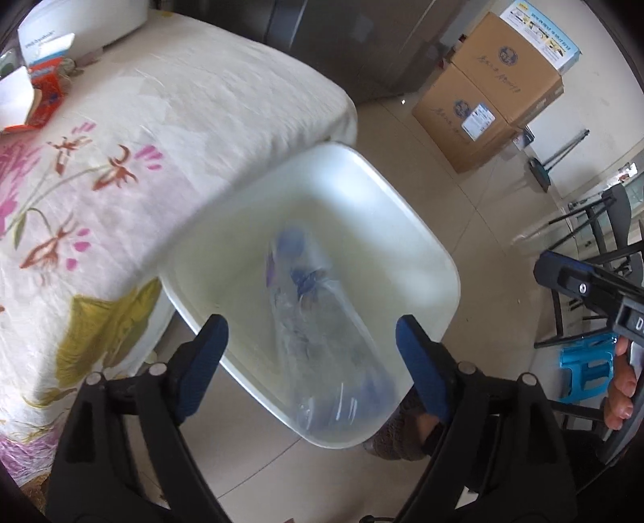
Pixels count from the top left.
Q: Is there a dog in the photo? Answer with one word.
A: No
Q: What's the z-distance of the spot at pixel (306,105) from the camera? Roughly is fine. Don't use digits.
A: seven inches
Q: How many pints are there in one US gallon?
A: Eight pints
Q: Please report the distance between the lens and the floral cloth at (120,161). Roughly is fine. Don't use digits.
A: four inches
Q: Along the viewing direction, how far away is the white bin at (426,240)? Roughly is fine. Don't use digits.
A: nine inches
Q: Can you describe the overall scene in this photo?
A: A gripper with two dark jaws is positioned over a white container holding a clear plastic item, next to a surface covered with a floral cloth. In the background are cardboard boxes, dark chairs and a blue stool on a tiled floor.
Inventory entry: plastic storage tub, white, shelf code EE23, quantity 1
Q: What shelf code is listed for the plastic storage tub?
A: The shelf code listed is EE23.
